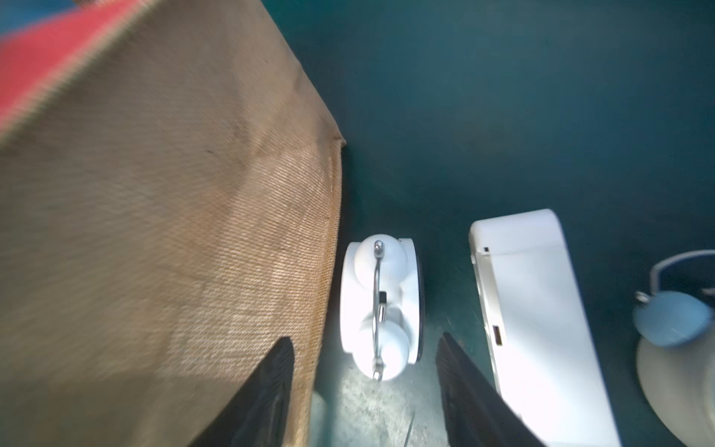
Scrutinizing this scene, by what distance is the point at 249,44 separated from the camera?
14.2 centimetres

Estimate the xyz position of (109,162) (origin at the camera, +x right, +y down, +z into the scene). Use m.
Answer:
(-0.087, -0.018, 0.088)

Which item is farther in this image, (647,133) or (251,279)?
(647,133)

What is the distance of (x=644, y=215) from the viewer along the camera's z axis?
18.5 cm

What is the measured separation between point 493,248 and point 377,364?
0.10 meters

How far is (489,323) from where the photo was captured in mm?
154

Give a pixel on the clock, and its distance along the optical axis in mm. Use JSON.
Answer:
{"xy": [380, 306], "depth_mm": 141}

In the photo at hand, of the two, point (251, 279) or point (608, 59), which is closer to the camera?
point (251, 279)

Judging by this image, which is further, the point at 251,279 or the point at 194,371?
the point at 251,279

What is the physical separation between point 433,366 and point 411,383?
2.4 centimetres

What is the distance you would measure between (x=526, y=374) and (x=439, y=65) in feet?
0.86

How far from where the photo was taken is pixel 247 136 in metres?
0.15

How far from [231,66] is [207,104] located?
0.088ft

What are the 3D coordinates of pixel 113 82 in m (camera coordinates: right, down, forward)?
(-0.086, -0.045, 0.088)

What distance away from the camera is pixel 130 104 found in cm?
9.3

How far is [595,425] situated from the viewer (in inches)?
4.93

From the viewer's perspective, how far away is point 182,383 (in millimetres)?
118

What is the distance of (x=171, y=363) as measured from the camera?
0.12 meters

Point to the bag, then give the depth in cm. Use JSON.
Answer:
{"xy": [155, 193], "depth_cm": 10.1}
